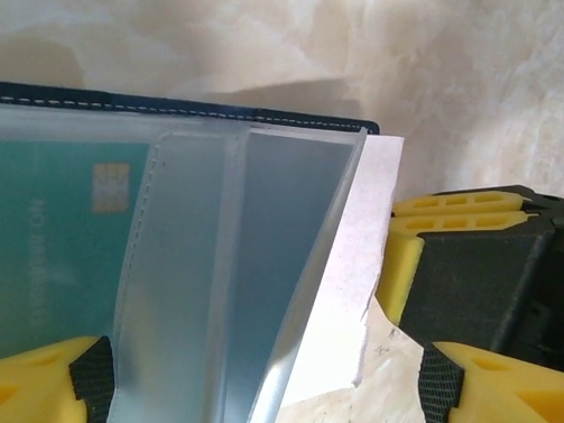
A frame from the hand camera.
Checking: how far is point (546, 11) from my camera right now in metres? Maybe 0.285 m.
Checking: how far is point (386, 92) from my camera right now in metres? Maybe 0.182 m.
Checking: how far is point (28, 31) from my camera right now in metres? Maybe 0.088 m.
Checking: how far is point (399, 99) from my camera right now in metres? Maybe 0.190 m.
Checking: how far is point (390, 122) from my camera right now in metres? Maybe 0.190 m.
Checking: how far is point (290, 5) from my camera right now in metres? Maybe 0.136 m.
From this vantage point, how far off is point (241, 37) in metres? 0.126 m from the camera.
